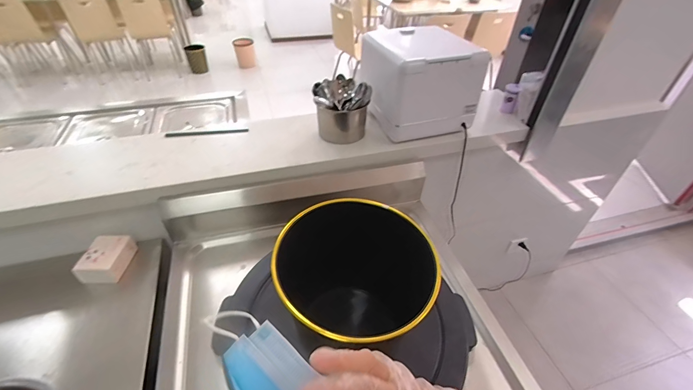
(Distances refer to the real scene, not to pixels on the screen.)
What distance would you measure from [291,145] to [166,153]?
0.322 m

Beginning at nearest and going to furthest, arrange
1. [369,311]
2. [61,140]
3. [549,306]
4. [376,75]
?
[369,311]
[376,75]
[61,140]
[549,306]

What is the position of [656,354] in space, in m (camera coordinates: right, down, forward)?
(1.350, 0.693, 1.447)

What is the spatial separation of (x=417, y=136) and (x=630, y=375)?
4.705ft

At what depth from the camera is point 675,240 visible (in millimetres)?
1974

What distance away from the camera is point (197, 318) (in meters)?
0.684

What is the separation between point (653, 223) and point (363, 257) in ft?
7.543

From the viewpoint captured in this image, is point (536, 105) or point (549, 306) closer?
point (536, 105)

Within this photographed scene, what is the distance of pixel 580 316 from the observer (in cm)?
158.6

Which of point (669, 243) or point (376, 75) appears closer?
point (376, 75)

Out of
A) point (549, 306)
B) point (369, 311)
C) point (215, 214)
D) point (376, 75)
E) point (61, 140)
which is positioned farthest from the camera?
point (549, 306)

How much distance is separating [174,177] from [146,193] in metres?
0.069

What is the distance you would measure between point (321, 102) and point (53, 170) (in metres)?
0.667

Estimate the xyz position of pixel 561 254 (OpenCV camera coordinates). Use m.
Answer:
(1.172, 0.323, 1.822)

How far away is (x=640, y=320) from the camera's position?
1.561m

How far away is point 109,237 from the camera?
2.601ft

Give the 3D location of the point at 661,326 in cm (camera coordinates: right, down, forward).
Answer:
(146.1, 60.9, 154.4)

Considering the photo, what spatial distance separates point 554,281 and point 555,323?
0.814 ft

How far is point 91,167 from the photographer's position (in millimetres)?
811

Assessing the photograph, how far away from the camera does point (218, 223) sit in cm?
84.8

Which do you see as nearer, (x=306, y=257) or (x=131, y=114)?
(x=306, y=257)

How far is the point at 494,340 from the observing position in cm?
68.7

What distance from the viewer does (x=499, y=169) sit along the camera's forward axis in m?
1.843
